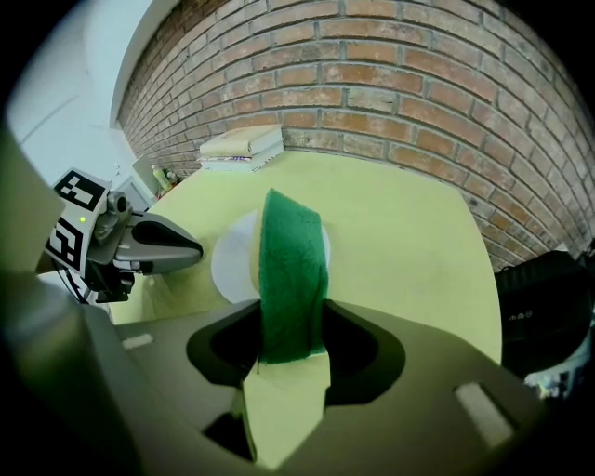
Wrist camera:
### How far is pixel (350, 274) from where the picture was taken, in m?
Roughly 0.155 m.

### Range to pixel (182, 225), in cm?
About 23.8 cm from the camera.

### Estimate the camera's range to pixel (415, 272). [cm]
It's roughly 14.3 cm from the lens.

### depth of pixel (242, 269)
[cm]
It's about 16.5 cm away.

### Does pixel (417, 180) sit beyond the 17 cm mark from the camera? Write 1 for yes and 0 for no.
1

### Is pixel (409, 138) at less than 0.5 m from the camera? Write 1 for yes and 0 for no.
1

